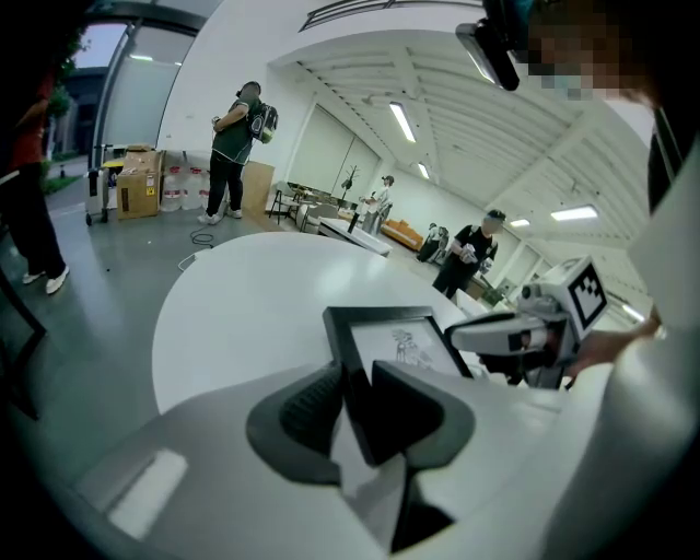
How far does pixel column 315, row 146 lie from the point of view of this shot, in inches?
122.9in.
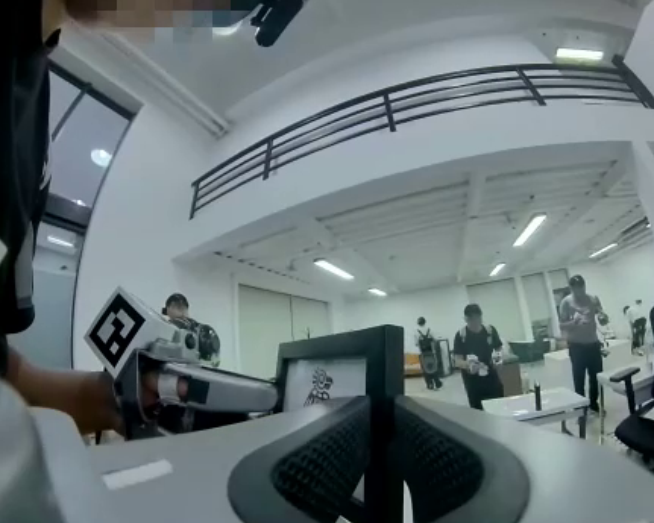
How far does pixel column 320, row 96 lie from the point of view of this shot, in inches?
118.6in.
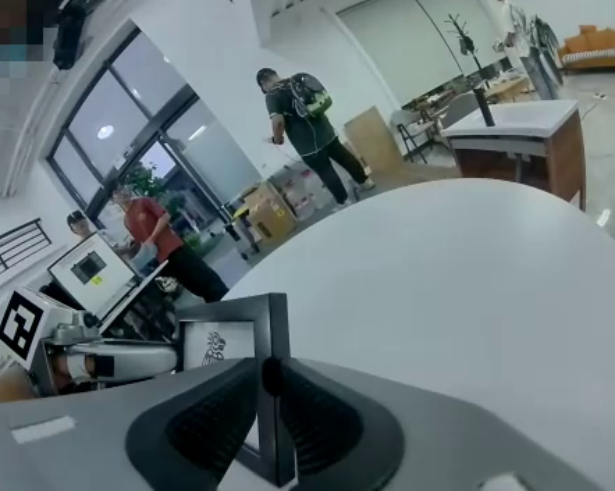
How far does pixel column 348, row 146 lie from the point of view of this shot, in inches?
122.7in.
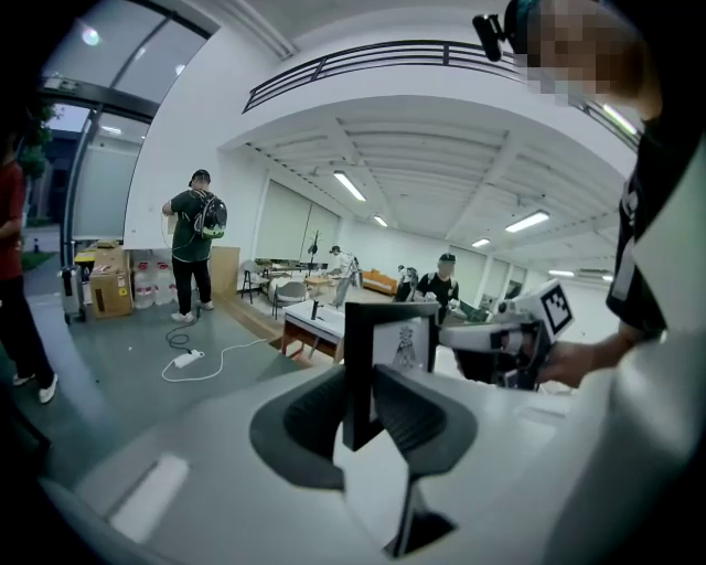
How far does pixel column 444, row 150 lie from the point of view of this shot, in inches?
64.3in.
